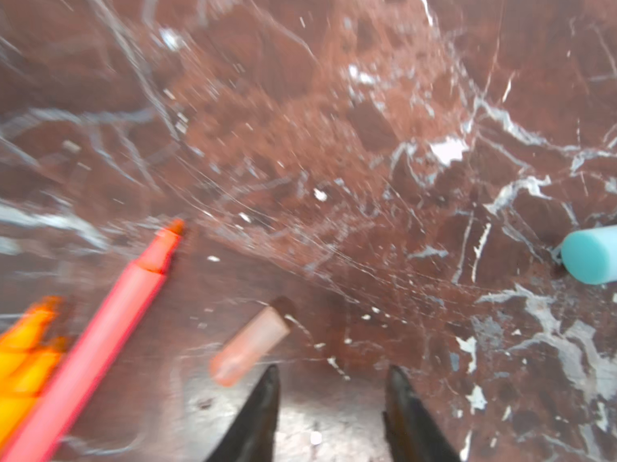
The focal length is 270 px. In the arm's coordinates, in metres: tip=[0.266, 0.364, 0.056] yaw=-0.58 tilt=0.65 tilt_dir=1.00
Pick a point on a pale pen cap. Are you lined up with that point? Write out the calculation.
Pale pen cap: at (249, 352)
Spot straight below the gripper: (326, 344)
Error right in the image ≈ -0.038 m
Error up in the image ≈ -0.001 m
Image right, in the arm's axes = (cos(yaw), sin(yaw)) = (cos(-0.58), sin(-0.58)) = (0.836, -0.548)
Image up, in the arm's axes = (-sin(yaw), cos(yaw)) = (0.548, 0.836)
Move = error right × image right + error up × image up = -0.038 × (0.836, -0.548) + (-0.001) × (0.548, 0.836) = (-0.032, 0.020) m
Goal = tip + move = (0.266, 0.364) + (-0.032, 0.020) = (0.234, 0.384) m
Distance to move = √((-0.032)² + 0.020²) = 0.038 m
Lined up (within 0.02 m)? 0.038 ≥ 0.02, so no
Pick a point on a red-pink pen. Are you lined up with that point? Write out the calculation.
Red-pink pen: at (112, 334)
Spot straight below the gripper: (326, 344)
Error right in the image ≈ -0.098 m
Error up in the image ≈ 0.009 m
Image right, in the arm's axes = (cos(yaw), sin(yaw)) = (cos(-0.58), sin(-0.58)) = (0.836, -0.548)
Image up, in the arm's axes = (-sin(yaw), cos(yaw)) = (0.548, 0.836)
Move = error right × image right + error up × image up = -0.098 × (0.836, -0.548) + 0.009 × (0.548, 0.836) = (-0.077, 0.061) m
Goal = tip + move = (0.266, 0.364) + (-0.077, 0.061) = (0.189, 0.425) m
Distance to move = √((-0.077)² + 0.061²) = 0.098 m
Lined up (within 0.02 m)? 0.098 ≥ 0.02, so no
